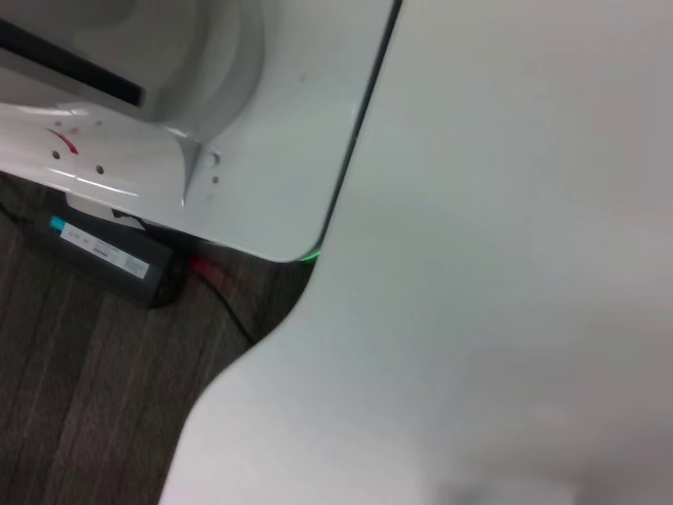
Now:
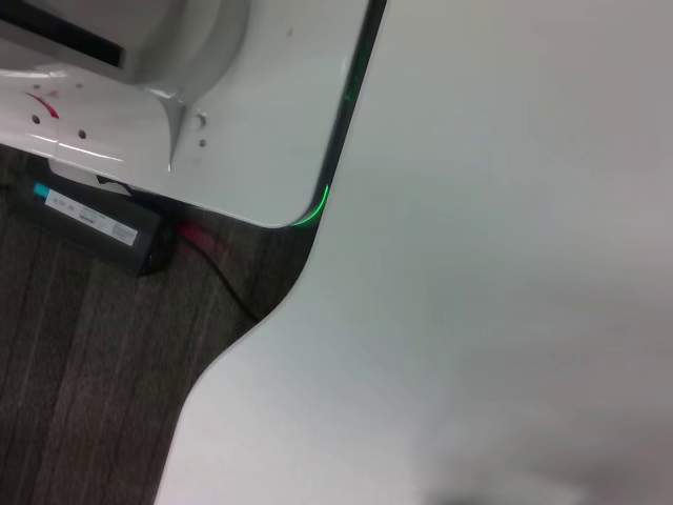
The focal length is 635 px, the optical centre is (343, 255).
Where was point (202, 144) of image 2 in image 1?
[215, 181]
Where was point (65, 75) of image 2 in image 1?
[86, 113]
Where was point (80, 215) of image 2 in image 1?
[94, 248]
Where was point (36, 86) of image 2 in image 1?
[57, 123]
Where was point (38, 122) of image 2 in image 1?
[58, 157]
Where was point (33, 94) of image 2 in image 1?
[54, 130]
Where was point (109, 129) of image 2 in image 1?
[126, 165]
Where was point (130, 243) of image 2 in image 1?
[142, 276]
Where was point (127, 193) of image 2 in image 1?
[141, 227]
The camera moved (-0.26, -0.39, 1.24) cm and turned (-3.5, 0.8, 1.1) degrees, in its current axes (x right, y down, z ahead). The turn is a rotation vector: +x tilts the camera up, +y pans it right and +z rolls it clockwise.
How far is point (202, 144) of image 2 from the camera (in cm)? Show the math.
Match in image 1: (215, 181)
Lens distortion: small
Corrected for the turn = (215, 181) rotated by (3.5, -0.8, -1.1) degrees = (203, 144)
Shift in x = 203 − 202 = 1 px, too small to triangulate
Depth by eye ≈ 68.1 cm
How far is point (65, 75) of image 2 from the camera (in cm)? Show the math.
Match in image 1: (86, 113)
Lens distortion: small
Corrected for the turn = (86, 113) rotated by (3.5, -0.8, -1.1) degrees = (68, 76)
Shift in x = 68 − 65 = 3 px, too small to triangulate
Depth by eye ≈ 65.7 cm
